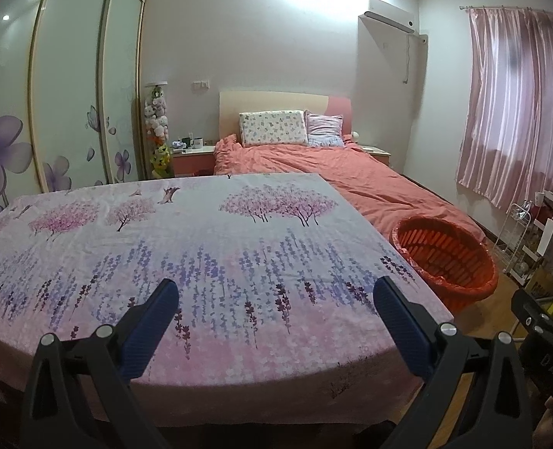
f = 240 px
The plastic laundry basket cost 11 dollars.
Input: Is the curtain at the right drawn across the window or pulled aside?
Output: Drawn across
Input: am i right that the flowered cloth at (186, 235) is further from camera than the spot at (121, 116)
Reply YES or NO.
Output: NO
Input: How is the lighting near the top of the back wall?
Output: There is a bright, overexposed glare near the top of the back wall.
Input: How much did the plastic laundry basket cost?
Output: 11 dollars
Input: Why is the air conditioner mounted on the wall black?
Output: It isn't black; the air conditioner on the wall is white.
